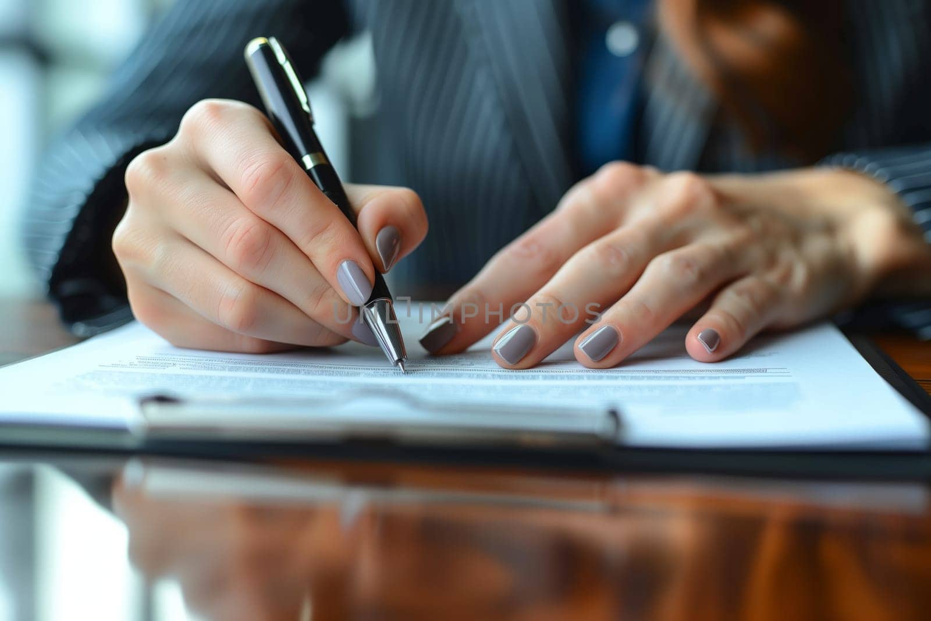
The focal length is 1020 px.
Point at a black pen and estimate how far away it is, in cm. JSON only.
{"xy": [317, 167], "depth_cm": 36.7}
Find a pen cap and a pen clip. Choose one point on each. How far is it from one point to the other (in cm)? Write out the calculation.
Pen cap: pixel (282, 95), depth ≈ 37.5 cm
Pen clip: pixel (285, 68), depth ≈ 38.0 cm
Offset in the image plane ≈ 1.1 cm
Depth offset = 38.0 - 37.5 = 0.5 cm
Straight-line distance = √(offset in the image plane² + depth offset²) = √(1.1² + 0.5²) = 1.2 cm
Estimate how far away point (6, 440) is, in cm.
29.3
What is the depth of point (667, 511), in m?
0.261
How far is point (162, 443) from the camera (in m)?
0.292
